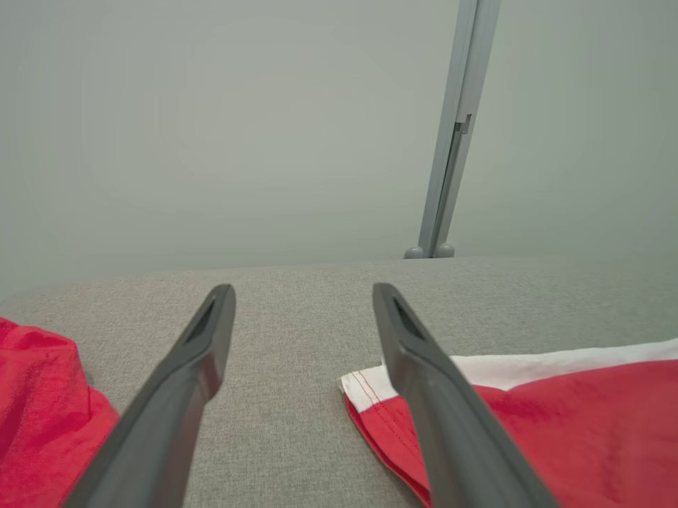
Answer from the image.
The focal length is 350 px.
Q1. Can you tell me whether the surface at (x=489, y=456) or the surface at (x=272, y=43) is closer to the camera?
A1. The surface at (x=489, y=456).

Q2. What's the camera depth reading for the surface at (x=618, y=247) (centimetres)? No need to be exact.
A2. 84 cm.

Q3. What's the distance from my viewpoint to the surface at (x=627, y=374) (centimetres)? No need to be exact.
A3. 22 cm.

Q4. Estimate the camera's range to the surface at (x=22, y=238). [centimetres] No need to be exact.
A4. 61 cm.

Q5. Could you work out the distance between the surface at (x=489, y=456) and the surface at (x=618, y=247) (centimetres)? No need to be exact.
A5. 100 cm.

Q6. Is the surface at (x=502, y=65) out past 40 cm from the camera? Write 1 for yes and 0 for no.
A6. 1

Q7. The surface at (x=185, y=145) is how far from the camera (centimetres)? No need to be exact.
A7. 59 cm.

